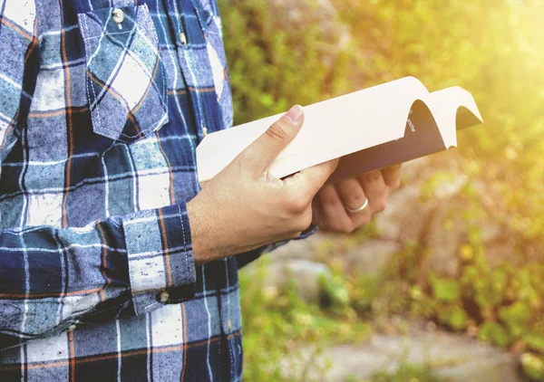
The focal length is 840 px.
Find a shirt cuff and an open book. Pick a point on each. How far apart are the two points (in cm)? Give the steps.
Shirt cuff: pixel (159, 255), depth ≈ 79.5 cm
Open book: pixel (354, 131), depth ≈ 77.5 cm
Offset in the image plane ≈ 21.7 cm
Depth offset = 79.5 - 77.5 = 2.0 cm
Straight-line distance = √(offset in the image plane² + depth offset²) = √(21.7² + 2.0²) = 21.8 cm
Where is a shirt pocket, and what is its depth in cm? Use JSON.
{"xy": [123, 71], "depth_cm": 84.7}
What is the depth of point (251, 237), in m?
0.803
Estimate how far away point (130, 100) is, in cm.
85.4
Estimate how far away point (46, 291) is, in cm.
76.5
